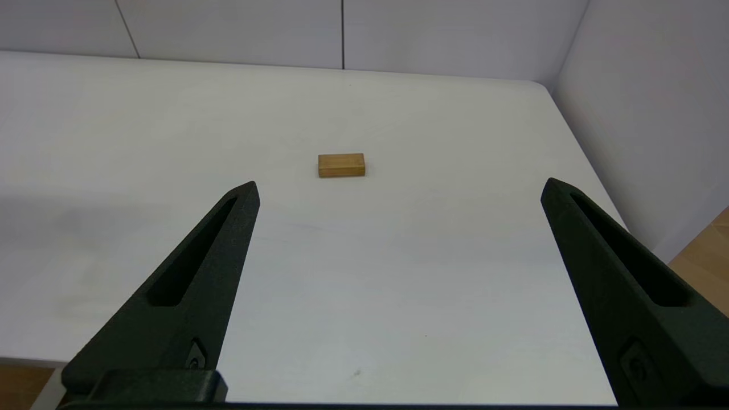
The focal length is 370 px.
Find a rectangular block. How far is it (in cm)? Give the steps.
Location: (341, 165)
Edges: (318, 166), (365, 164)
Size in pixels = √((365 - 318)² + (166 - 164)²) = 47 px
Physical size ≈ 5.8 cm
Distance from the camera = focal length · physical size / size in pixels = 370 · 5.8 / 47 = 45.7 cm
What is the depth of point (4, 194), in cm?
42.7
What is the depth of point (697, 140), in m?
0.363
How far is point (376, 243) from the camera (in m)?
0.379
